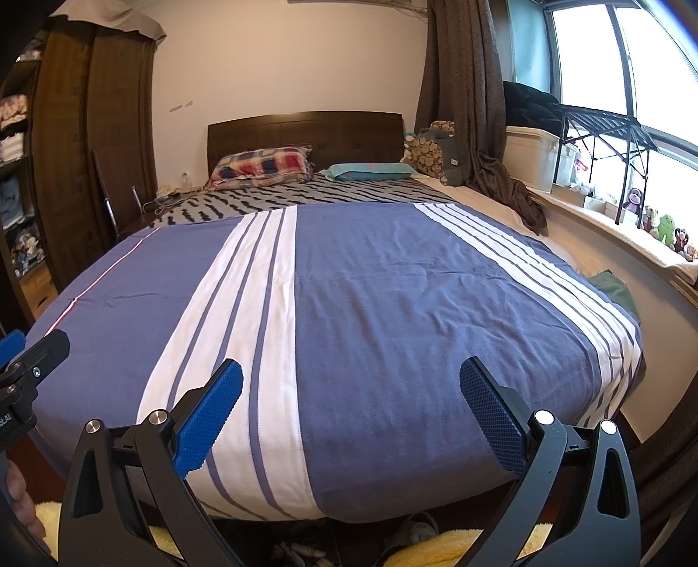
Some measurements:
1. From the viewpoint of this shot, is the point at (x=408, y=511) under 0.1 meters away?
nope
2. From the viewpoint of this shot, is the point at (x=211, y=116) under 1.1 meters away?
nope
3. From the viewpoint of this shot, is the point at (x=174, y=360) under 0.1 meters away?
nope
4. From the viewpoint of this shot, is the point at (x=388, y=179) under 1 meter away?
nope
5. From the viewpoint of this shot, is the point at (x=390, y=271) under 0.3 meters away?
nope
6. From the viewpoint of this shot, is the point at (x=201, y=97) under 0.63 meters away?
nope
